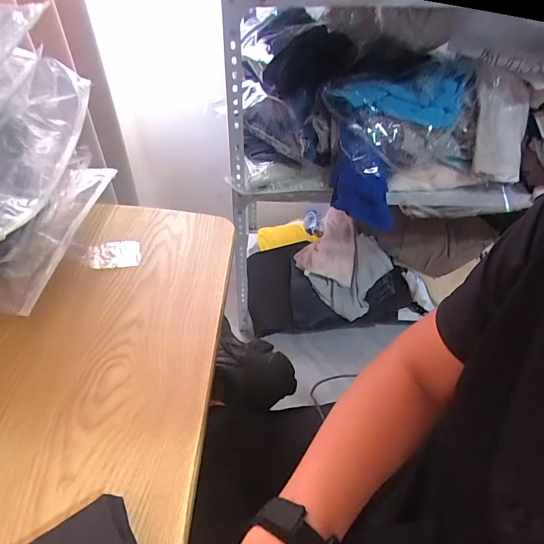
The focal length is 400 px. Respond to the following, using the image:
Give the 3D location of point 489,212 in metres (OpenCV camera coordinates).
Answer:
(0.507, -0.139, 0.925)

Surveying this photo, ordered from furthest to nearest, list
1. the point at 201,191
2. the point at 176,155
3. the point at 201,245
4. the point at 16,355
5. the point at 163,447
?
the point at 201,191 → the point at 176,155 → the point at 201,245 → the point at 16,355 → the point at 163,447

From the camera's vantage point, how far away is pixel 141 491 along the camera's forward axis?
13.51 inches

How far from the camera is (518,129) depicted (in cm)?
89.6

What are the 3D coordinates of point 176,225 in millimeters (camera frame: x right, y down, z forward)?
(-145, -70, 602)

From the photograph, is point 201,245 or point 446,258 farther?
point 446,258

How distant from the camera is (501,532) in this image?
0.272 m

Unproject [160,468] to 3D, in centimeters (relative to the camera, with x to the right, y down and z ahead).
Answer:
(-10.1, 17.7, 35.7)

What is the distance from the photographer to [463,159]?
35.65 inches

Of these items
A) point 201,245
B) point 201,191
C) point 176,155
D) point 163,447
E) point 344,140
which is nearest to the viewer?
point 163,447

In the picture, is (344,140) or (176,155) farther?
(176,155)

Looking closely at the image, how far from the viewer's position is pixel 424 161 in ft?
2.842

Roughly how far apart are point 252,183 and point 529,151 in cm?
63.9

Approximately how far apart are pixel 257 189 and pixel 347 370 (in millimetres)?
702

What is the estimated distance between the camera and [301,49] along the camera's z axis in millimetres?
816

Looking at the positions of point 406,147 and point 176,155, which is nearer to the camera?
point 406,147

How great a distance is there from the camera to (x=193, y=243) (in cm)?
57.6

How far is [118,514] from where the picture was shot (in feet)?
0.999

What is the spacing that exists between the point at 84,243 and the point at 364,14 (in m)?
0.829

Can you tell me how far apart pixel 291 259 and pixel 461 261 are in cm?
51.2

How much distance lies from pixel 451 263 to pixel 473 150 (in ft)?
1.360

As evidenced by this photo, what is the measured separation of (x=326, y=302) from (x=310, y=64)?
0.681 meters

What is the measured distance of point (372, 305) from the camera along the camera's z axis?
1253 mm
